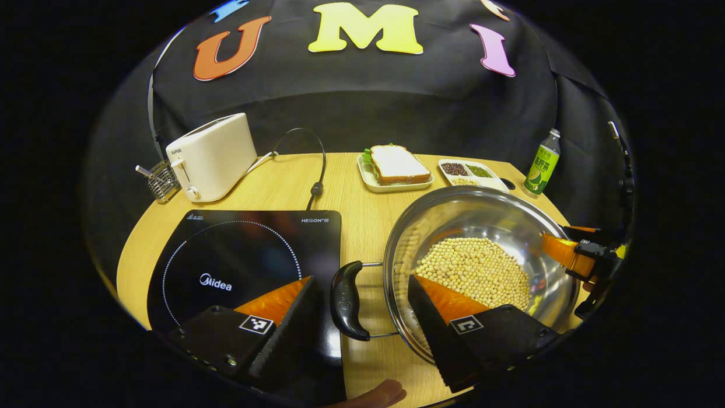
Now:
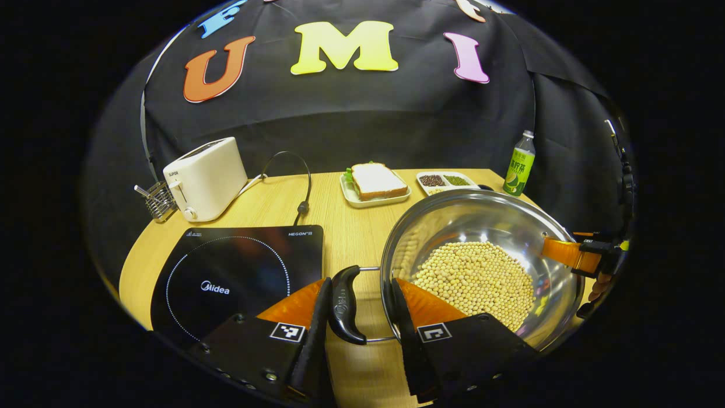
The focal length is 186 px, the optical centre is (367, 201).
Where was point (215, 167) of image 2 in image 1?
[222, 144]
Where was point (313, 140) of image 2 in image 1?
[329, 119]
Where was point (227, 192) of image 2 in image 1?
[234, 171]
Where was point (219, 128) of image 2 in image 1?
[228, 105]
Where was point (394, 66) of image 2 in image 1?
[419, 50]
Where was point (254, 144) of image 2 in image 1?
[265, 120]
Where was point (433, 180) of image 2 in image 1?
[455, 168]
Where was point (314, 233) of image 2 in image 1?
[330, 220]
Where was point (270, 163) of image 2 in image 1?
[282, 141]
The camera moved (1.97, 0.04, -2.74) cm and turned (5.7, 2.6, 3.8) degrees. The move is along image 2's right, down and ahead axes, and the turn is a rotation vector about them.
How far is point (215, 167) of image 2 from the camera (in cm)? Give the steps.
Match in image 1: (222, 144)
Lens distortion: too large to triangulate
Estimated depth ≈ 30.2 cm
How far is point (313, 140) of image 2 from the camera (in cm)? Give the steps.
Match in image 1: (329, 119)
Lens distortion: too large to triangulate
Estimated depth ≈ 55.4 cm
